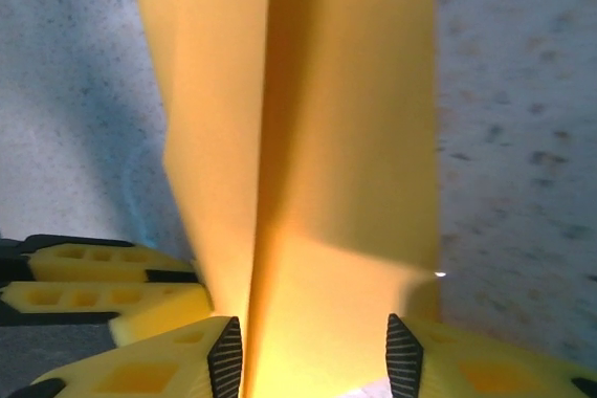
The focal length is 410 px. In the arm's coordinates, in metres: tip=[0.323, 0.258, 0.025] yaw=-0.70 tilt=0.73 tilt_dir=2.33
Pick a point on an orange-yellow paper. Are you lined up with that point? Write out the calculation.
Orange-yellow paper: at (291, 46)
Where the gripper would land if lowered straight down: (359, 300)
Error right in the picture: about -0.020 m
Error up in the picture: about 0.061 m
Picture right, in the arm's axes = (cos(yaw), sin(yaw)) = (cos(-0.70), sin(-0.70)) = (0.765, -0.644)
Picture up, in the arm's axes = (-sin(yaw), cos(yaw)) = (0.644, 0.765)
Move = error right * picture right + error up * picture up = -0.020 * (0.765, -0.644) + 0.061 * (0.644, 0.765) = (0.024, 0.060) m
New position = tip + move = (0.323, 0.258) + (0.024, 0.060) = (0.347, 0.318) m
Distance to move = sqrt(0.024^2 + 0.060^2) = 0.065 m
Lined up (within 0.02 m)? 0.065 >= 0.02, so no
